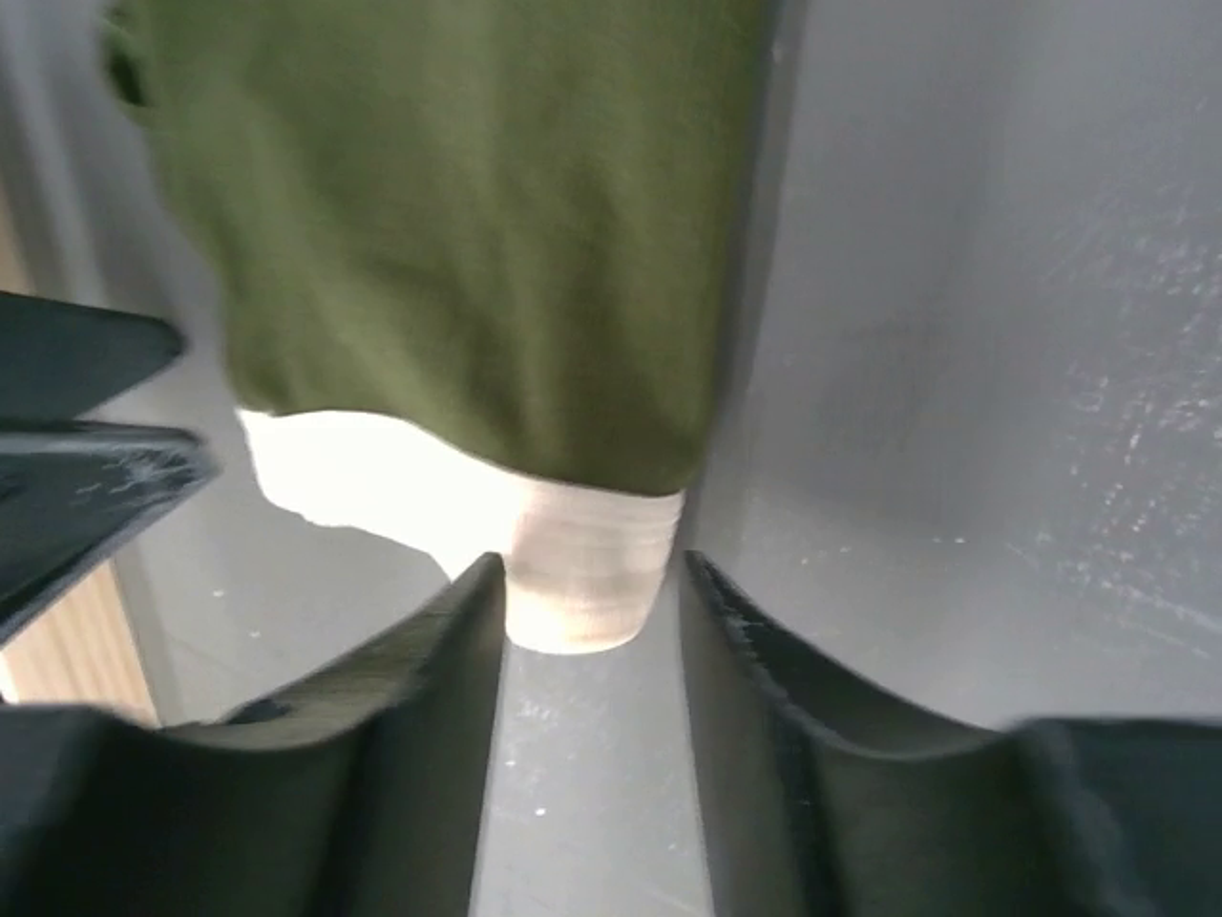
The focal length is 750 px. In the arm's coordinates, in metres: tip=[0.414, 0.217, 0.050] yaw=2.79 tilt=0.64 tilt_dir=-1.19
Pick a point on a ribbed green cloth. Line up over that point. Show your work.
Ribbed green cloth: pixel (461, 209)
Spot straight below the gripper: (608, 549)
Gap right in the image ≈ -0.038 m
Gap up in the image ≈ 0.065 m
Image right, in the arm's axes = (cos(yaw), sin(yaw)) = (cos(2.79), sin(2.79)) = (-0.939, 0.344)
Image up, in the arm's axes = (-sin(yaw), cos(yaw)) = (-0.344, -0.939)
Move = gap right * image right + gap up * image up = -0.038 * (-0.939, 0.344) + 0.065 * (-0.344, -0.939) = (0.013, -0.074) m
Target = tip + move = (0.414, 0.217) + (0.013, -0.074) = (0.427, 0.143) m
Length of the move = sqrt(0.013^2 + (-0.074)^2) = 0.075 m
Lined up before the move (within 0.02 m)? 0.075 >= 0.02, so no
